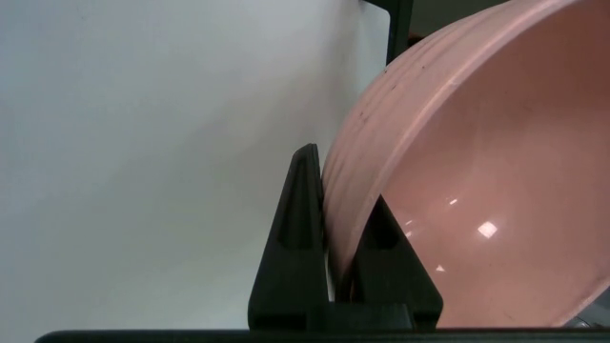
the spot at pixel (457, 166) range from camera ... 0.154 metres
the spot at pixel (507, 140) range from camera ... 0.148 metres
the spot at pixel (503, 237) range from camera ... 0.165 metres
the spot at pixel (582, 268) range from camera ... 0.155 metres
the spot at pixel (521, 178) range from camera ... 0.156 metres
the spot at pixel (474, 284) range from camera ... 0.162 metres
